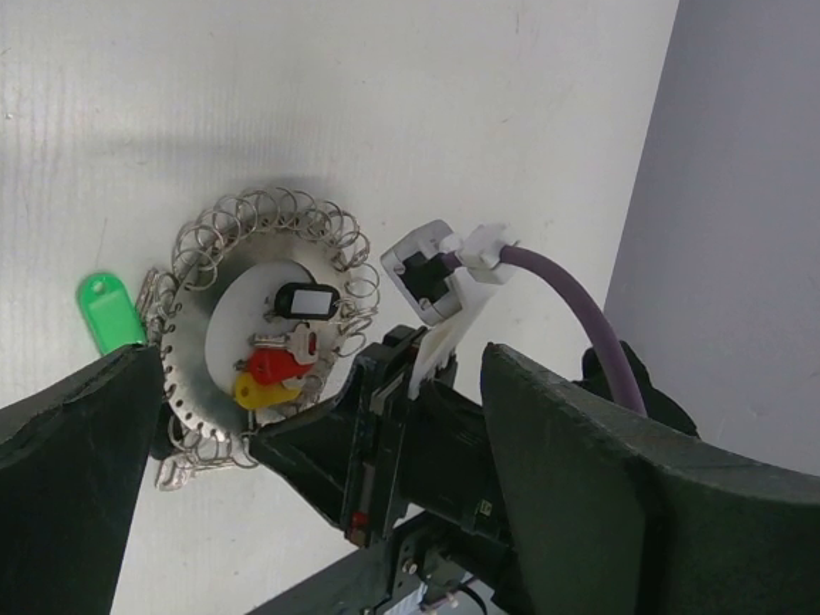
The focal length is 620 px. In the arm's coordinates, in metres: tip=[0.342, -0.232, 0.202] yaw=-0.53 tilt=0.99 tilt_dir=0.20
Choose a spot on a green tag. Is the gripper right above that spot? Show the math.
Green tag: pixel (104, 301)
Spot straight below the gripper: (17, 245)
Error right in the picture ≈ 0.034 m
Error up in the picture ≈ -0.032 m
Picture right, in the arm's axes = (cos(yaw), sin(yaw)) = (cos(-0.53), sin(-0.53)) = (0.863, -0.506)
Picture up, in the arm's axes = (-sin(yaw), cos(yaw)) = (0.506, 0.863)
Move = error right × picture right + error up × picture up = 0.034 × (0.863, -0.506) + (-0.032) × (0.506, 0.863) = (0.013, -0.045) m
Goal = tip + move = (0.342, -0.232) + (0.013, -0.045) = (0.355, -0.277) m
Length of the move = √(0.013² + (-0.045)²) = 0.047 m
Lined up (within 0.02 m)? 0.047 ≥ 0.02, so no
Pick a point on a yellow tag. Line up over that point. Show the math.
Yellow tag: pixel (255, 395)
Spot straight below the gripper: (17, 245)
Error right in the picture ≈ 0.114 m
Error up in the picture ≈ -0.107 m
Picture right, in the arm's axes = (cos(yaw), sin(yaw)) = (cos(-0.53), sin(-0.53)) = (0.863, -0.506)
Picture up, in the arm's axes = (-sin(yaw), cos(yaw)) = (0.506, 0.863)
Move = error right × picture right + error up × picture up = 0.114 × (0.863, -0.506) + (-0.107) × (0.506, 0.863) = (0.044, -0.150) m
Goal = tip + move = (0.342, -0.232) + (0.044, -0.150) = (0.386, -0.382) m
Length of the move = √(0.044² + (-0.150)²) = 0.156 m
Lined up already (within 0.02 m)? 0.156 ≥ 0.02, so no
